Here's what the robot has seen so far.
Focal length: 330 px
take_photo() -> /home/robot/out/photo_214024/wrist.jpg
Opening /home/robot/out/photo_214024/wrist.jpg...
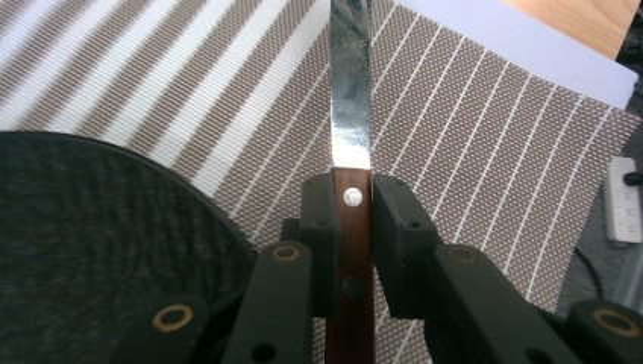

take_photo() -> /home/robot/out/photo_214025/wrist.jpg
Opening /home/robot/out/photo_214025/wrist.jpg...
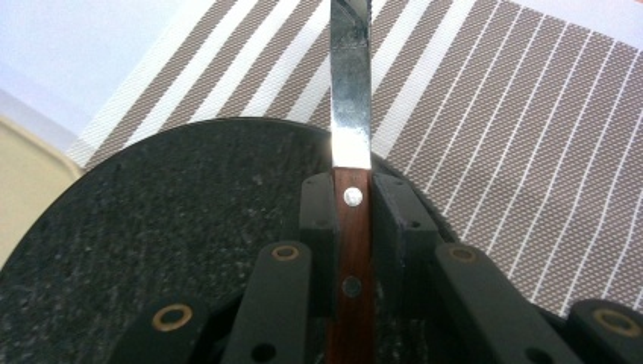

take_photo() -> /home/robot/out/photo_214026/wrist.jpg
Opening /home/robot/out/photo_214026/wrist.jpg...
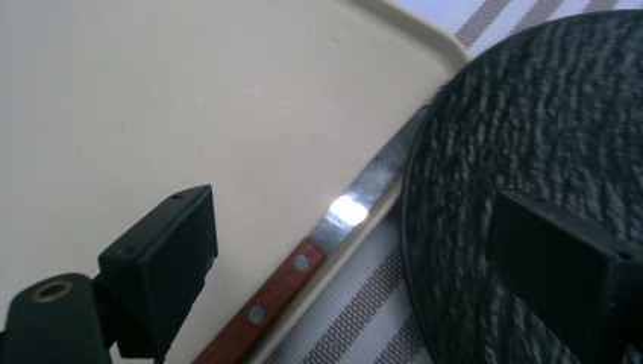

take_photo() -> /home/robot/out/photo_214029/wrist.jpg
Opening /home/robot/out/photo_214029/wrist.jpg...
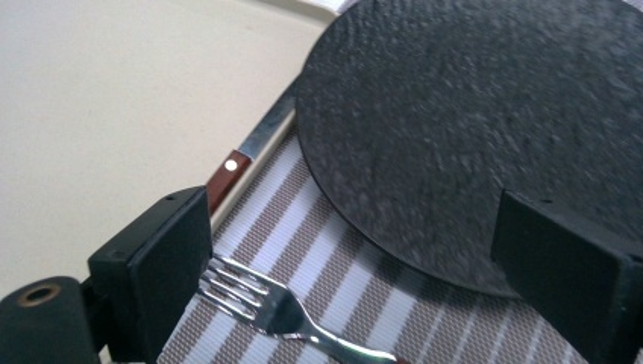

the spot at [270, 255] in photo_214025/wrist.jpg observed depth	0.069 m
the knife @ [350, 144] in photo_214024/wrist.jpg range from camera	0.101 m
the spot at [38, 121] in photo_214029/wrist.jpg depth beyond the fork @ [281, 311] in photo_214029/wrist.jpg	0.074 m
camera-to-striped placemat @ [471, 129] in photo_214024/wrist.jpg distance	0.158 m
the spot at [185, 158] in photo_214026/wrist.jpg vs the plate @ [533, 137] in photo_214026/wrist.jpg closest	the plate @ [533, 137] in photo_214026/wrist.jpg
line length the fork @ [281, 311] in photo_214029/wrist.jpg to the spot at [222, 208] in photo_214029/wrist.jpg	0.062 m
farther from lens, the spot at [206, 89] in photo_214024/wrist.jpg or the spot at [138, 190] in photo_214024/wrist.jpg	the spot at [206, 89] in photo_214024/wrist.jpg
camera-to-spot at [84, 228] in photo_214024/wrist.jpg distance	0.123 m
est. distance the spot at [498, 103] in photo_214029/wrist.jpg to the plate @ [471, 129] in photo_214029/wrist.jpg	0.025 m
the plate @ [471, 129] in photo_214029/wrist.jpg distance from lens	0.182 m
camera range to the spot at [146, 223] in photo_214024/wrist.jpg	0.122 m
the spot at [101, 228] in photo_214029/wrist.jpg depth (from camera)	0.188 m
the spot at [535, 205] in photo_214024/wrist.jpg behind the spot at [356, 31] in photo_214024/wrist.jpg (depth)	0.045 m
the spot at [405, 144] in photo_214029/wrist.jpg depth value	0.178 m
